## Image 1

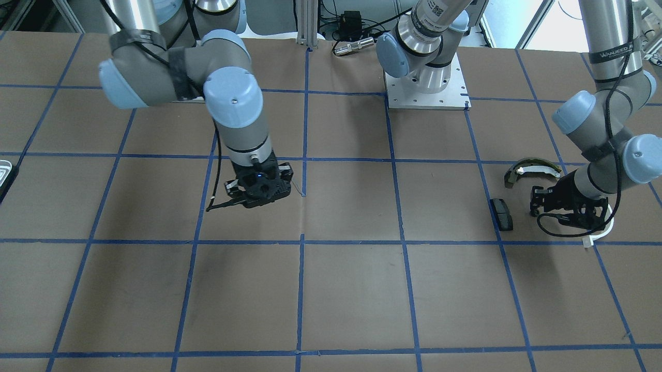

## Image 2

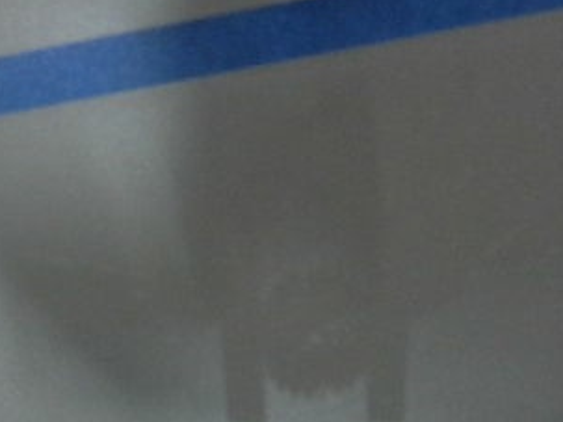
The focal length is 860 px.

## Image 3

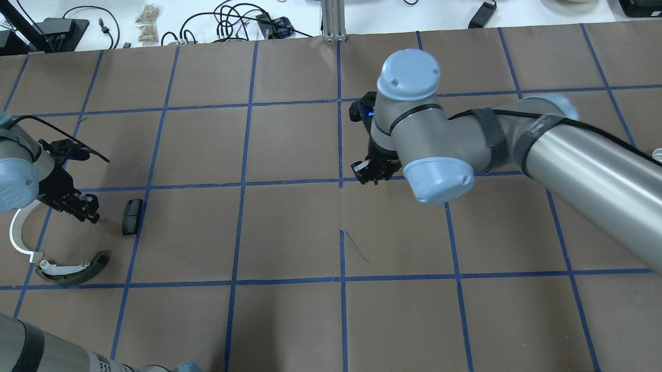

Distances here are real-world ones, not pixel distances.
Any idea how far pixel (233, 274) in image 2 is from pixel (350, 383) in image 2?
about 33 mm
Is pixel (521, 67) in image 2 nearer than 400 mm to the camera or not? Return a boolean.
true
